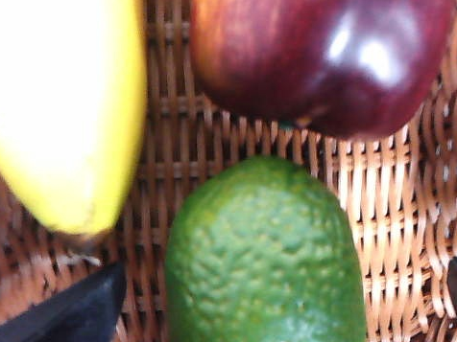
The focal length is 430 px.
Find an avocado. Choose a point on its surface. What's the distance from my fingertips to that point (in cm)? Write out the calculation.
Where the fingertips would meet: pixel (292, 271), depth ≈ 12.3 cm
Avocado: pixel (265, 301), depth ≈ 10.1 cm
Ahead = object depth - fingertip depth = 10.1 - 12.3 = -2.2 cm
Right of the fingertips ≈ -0.6 cm
Down from the fingertips ≈ 0.1 cm
Distance = sqrt(ahead^2 + right^2 + down^2) = sqrt((-2.2)^2 + (-0.6)^2 + 0.1^2) = 2.3 cm
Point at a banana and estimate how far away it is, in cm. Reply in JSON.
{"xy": [60, 70], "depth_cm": 10.2}
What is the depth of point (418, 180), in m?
0.16
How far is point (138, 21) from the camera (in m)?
0.12
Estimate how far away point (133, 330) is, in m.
0.15
